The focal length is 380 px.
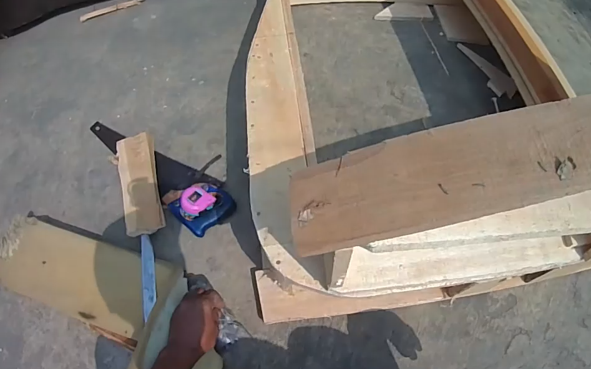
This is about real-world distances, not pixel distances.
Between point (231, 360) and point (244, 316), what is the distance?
8.7cm

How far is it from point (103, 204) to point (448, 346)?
0.78 m

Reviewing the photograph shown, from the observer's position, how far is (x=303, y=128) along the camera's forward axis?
686 mm

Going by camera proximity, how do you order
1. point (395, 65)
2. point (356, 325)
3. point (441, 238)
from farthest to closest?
point (395, 65)
point (356, 325)
point (441, 238)

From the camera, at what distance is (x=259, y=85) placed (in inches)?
29.18

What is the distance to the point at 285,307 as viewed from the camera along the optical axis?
651 mm

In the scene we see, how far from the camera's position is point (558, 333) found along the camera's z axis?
635 millimetres

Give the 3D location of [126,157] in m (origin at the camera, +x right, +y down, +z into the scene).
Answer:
(-0.378, -0.069, 0.803)

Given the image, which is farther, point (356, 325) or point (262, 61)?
point (262, 61)

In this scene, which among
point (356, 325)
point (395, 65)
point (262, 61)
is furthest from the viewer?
point (395, 65)

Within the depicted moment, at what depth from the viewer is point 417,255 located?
0.54m

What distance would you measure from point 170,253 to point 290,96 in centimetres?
38.3

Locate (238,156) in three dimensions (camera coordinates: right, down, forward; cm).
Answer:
(-12.5, -6.3, 83.5)

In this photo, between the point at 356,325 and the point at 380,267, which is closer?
the point at 380,267

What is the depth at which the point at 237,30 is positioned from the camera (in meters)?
1.06

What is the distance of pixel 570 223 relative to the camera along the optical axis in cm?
39.4

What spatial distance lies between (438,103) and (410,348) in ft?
1.93

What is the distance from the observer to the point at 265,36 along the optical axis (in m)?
0.81

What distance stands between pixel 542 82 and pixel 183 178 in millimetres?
832

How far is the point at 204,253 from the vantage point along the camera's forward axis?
2.401ft

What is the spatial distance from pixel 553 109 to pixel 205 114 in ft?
2.45

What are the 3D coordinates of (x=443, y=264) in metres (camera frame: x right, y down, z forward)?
(0.224, 0.117, 0.537)
